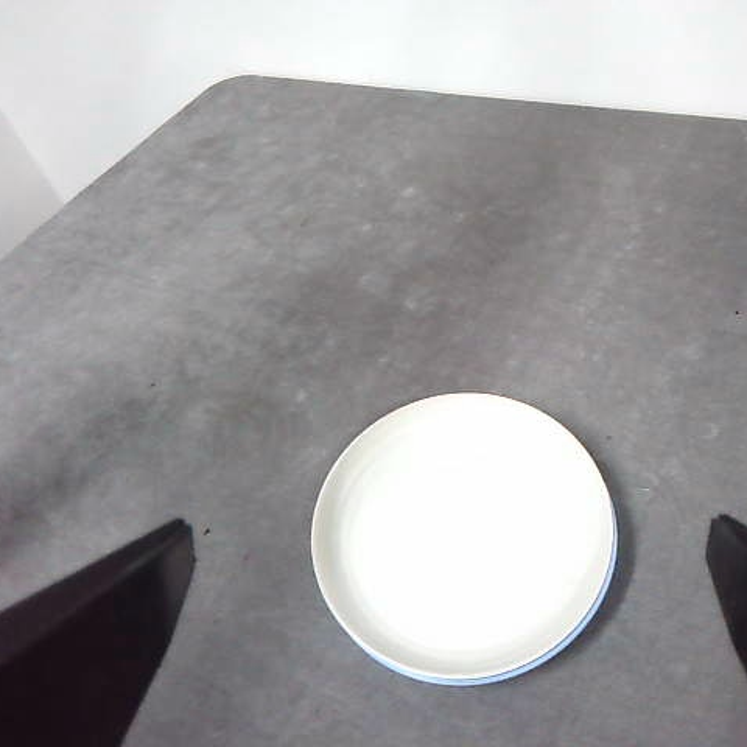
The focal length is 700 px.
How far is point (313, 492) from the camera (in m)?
0.538
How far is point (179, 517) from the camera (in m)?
0.541
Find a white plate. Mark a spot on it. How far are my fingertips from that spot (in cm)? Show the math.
Where the fingertips would meet: pixel (455, 539), depth ≈ 12.3 cm
White plate: pixel (601, 589), depth ≈ 43.5 cm
Ahead = object depth − fingertip depth = 43.5 − 12.3 = 31.2 cm
Right of the fingertips ≈ 9.3 cm
Down from the fingertips ≈ 10.5 cm
Straight-line distance = √(ahead² + right² + down²) = √(31.2² + 9.3² + 10.5²) = 34.2 cm
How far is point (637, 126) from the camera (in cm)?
77.9
